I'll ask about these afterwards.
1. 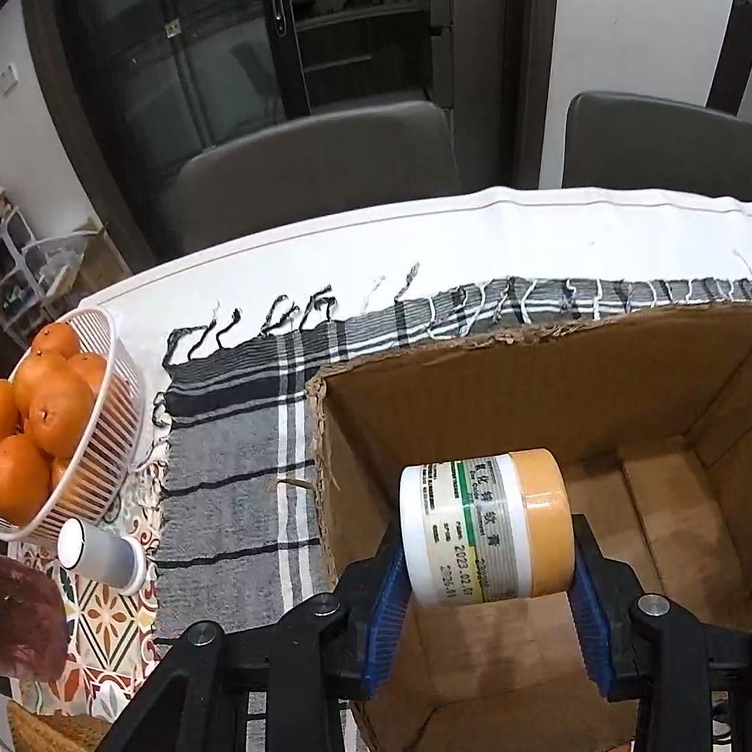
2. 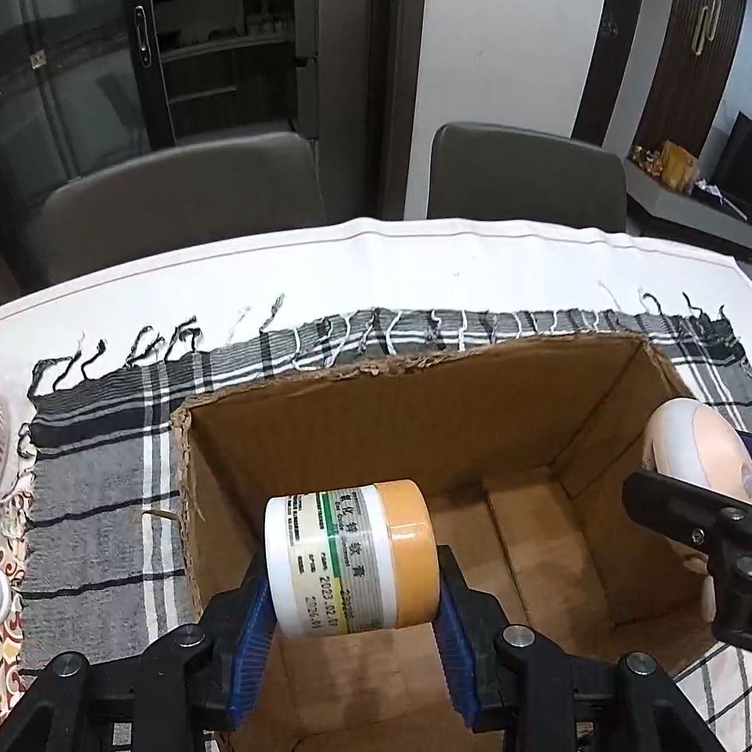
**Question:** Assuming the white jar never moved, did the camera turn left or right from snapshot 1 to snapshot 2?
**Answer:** right

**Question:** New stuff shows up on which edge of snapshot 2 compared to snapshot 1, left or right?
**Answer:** right

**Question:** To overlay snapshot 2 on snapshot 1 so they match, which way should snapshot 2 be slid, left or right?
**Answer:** right

